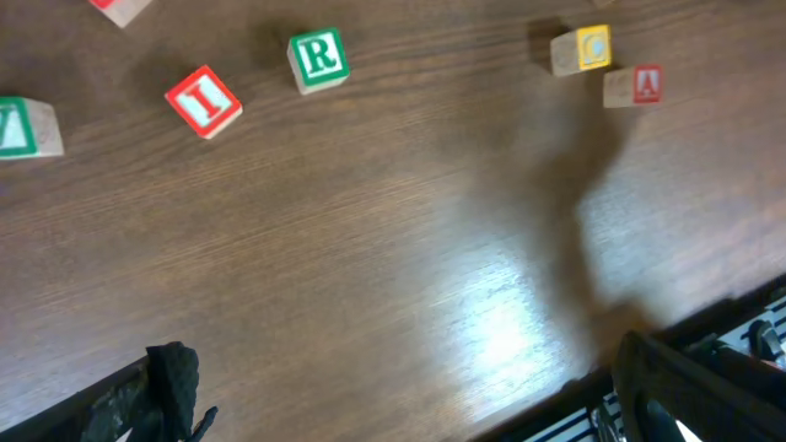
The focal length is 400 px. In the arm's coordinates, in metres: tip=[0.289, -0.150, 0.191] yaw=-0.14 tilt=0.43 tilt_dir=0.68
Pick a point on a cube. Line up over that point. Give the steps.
Cube: pixel (315, 53)
Spot straight below the gripper: (306, 228)
Offset right in the picture ≈ 0.004 m
Offset up in the picture ≈ 0.114 m
Picture right, in the arm's axes = (cos(yaw), sin(yaw)) = (cos(-0.14), sin(-0.14)) = (0.990, -0.140)
Picture up, in the arm's axes = (-sin(yaw), cos(yaw)) = (0.140, 0.990)
Move = offset right × picture right + offset up × picture up = 0.004 × (0.990, -0.140) + 0.114 × (0.140, 0.990) = (0.020, 0.112) m
Target = tip + move = (0.289, -0.150) + (0.020, 0.112) = (0.309, -0.038) m
Distance to move = √(0.020² + 0.112²) = 0.114 m
Already lined up (within 0.02 m)? 0.114 ≥ 0.02, so no
